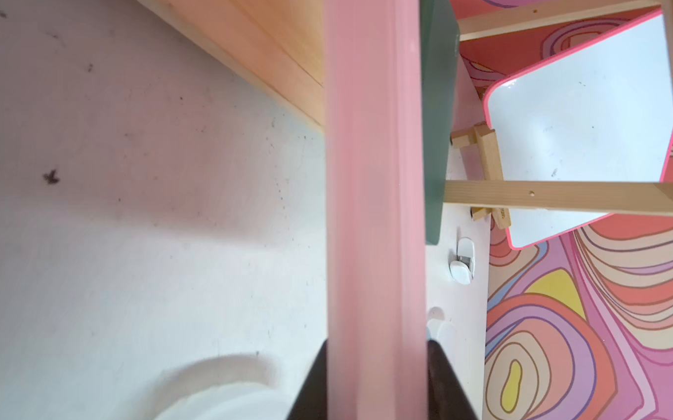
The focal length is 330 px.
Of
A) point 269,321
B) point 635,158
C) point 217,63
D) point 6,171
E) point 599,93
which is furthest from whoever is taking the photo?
point 635,158

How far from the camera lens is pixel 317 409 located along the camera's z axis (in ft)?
0.24

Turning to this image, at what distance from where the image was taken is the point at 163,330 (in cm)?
14.6

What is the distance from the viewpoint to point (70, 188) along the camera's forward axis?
11.8cm

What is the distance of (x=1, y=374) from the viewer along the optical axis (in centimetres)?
11.2

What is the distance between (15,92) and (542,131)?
48.9 centimetres

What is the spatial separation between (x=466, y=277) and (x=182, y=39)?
0.42 metres

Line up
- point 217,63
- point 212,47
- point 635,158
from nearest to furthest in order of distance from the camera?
point 212,47
point 217,63
point 635,158

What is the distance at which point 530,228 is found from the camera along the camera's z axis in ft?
1.82

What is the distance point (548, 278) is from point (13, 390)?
773mm

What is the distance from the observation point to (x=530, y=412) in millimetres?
646

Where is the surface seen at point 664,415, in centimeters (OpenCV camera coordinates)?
(56.1, 33.1, 52.4)

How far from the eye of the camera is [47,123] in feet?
0.37

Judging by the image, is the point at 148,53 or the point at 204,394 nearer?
the point at 148,53

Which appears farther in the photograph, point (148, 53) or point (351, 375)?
point (148, 53)

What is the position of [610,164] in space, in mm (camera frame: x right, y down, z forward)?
(435, -66, 463)

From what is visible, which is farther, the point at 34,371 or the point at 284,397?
the point at 284,397

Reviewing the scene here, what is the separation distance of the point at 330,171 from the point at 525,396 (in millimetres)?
788

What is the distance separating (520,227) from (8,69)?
0.61m

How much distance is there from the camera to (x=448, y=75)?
0.26 metres

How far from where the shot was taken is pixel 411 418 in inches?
2.64

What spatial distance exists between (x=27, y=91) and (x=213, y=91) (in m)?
0.06

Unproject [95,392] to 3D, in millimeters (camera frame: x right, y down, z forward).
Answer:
(-78, 55, 130)
